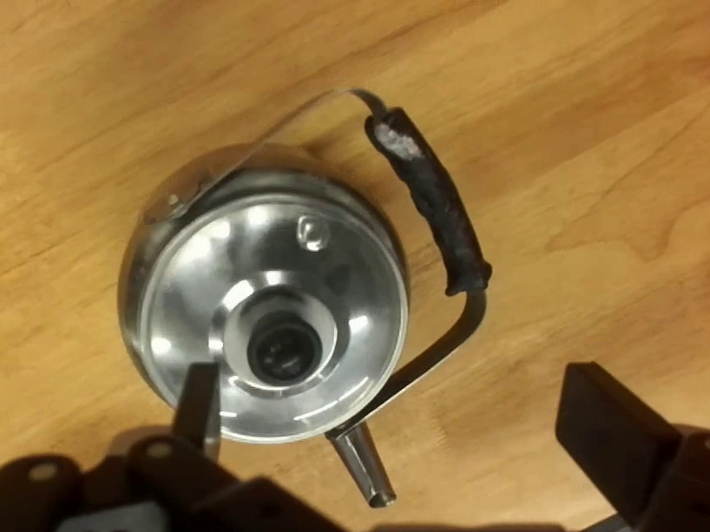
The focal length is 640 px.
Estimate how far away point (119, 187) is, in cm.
27.2
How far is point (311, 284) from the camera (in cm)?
21.4
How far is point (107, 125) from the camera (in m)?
0.26
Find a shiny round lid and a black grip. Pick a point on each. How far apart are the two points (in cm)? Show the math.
Shiny round lid: at (272, 296), depth ≈ 21.0 cm
Black grip: at (400, 144), depth ≈ 21.6 cm
Difference across the image ≈ 6.7 cm
Depth difference = 21.6 - 21.0 = 0.6 cm
Distance = sqrt(difference across the image^2 + depth difference^2) = sqrt(6.7^2 + 0.6^2) = 6.7 cm
